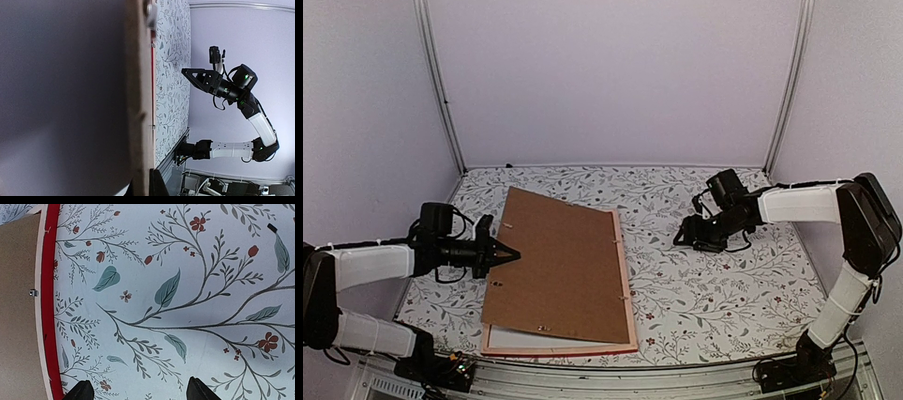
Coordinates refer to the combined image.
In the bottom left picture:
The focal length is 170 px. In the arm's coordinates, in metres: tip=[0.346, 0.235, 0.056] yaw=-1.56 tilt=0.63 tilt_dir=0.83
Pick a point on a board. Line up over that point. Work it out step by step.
Board: pixel (6, 308)
Going straight down, the gripper lands at: (165, 362)
Error right in the picture ≈ -0.226 m
Error up in the picture ≈ 0.044 m
Picture right, in the arm's axes = (cos(yaw), sin(yaw)) = (cos(-1.56), sin(-1.56)) = (0.011, -1.000)
Picture up, in the arm's axes = (-sin(yaw), cos(yaw)) = (1.000, 0.011)
Move = error right * picture right + error up * picture up = -0.226 * (0.011, -1.000) + 0.044 * (1.000, 0.011) = (0.042, 0.226) m
New position = tip + move = (0.346, 0.235) + (0.042, 0.226) = (0.388, 0.461) m
Distance to move = sqrt(0.042^2 + 0.226^2) = 0.230 m
Already lined up (within 0.02 m)? 0.230 >= 0.02, so no
